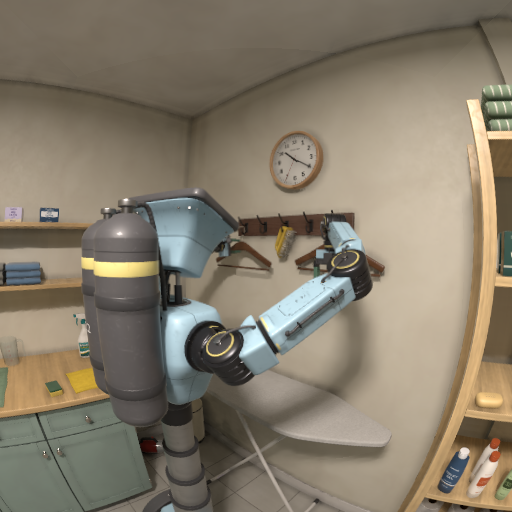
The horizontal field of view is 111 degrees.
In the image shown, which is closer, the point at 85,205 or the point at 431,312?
the point at 431,312

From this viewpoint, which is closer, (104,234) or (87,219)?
(104,234)

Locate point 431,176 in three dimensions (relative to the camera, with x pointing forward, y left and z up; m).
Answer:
(0.834, -0.676, 0.306)

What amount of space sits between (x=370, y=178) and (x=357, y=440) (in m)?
1.037

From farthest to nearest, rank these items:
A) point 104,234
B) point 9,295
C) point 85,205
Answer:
1. point 85,205
2. point 9,295
3. point 104,234

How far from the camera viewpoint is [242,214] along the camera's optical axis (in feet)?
5.040

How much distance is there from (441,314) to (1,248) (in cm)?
215.8

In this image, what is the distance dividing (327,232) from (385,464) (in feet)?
3.857

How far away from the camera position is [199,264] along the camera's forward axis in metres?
0.701

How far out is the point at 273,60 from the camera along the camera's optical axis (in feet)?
3.824

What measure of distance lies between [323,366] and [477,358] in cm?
82.3

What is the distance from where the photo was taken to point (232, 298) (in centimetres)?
161.0

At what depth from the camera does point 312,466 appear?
119.4 centimetres

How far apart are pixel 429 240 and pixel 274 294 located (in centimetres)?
81.4

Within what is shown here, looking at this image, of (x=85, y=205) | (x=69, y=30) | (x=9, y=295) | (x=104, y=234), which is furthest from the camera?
(x=85, y=205)

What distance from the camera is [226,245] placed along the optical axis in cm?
137.7

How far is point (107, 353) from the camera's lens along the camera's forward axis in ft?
1.487

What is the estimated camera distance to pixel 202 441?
1.739m

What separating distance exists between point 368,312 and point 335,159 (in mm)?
695

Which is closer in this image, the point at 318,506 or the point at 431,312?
the point at 431,312

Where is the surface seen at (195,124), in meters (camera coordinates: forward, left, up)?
(1.886, 0.479, 1.042)

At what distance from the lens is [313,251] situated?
1.179 meters

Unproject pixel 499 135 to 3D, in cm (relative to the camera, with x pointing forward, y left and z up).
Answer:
(38.3, -56.6, 28.0)
